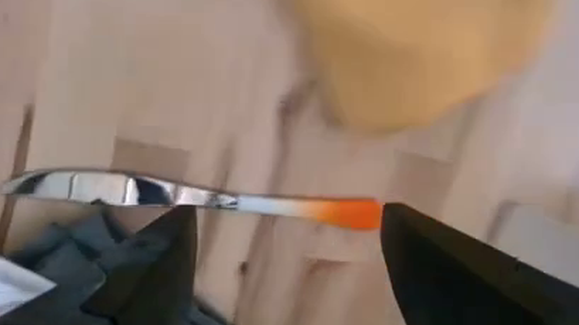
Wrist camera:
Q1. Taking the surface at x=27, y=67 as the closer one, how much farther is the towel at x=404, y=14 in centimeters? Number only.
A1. 6.3

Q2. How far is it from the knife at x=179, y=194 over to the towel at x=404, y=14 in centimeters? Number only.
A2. 17.6

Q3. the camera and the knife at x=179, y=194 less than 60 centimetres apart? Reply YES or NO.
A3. YES

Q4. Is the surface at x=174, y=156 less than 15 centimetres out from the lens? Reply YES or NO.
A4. NO

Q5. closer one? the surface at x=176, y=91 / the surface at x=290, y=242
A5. surface at x=176, y=91

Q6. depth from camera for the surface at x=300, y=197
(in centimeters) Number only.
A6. 30.0

